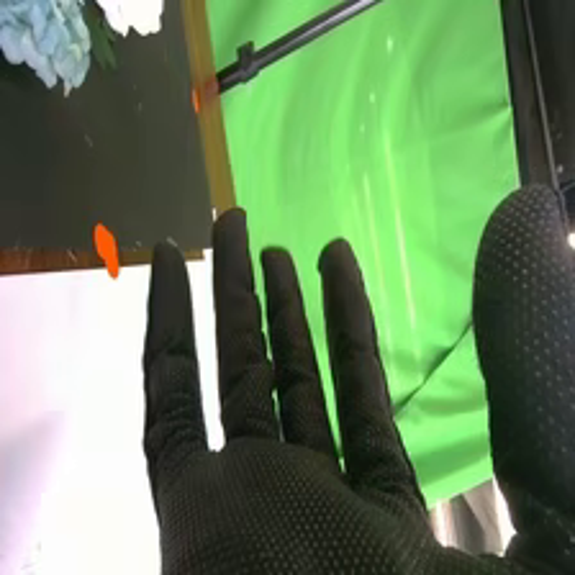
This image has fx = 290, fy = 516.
Q1. Taking 1.8 ft as the threshold, is pixel column 283, row 114 beyond it from the camera? Yes or no?
A1. Yes

Q2. what depth is pixel column 50, row 129 at
(Unit: feet)
A2. Maybe 0.5 ft.

Q3. Please tell me whether pixel column 299, row 139 or pixel column 55, row 155 is farther from the camera.
A3. I'd go with pixel column 299, row 139.

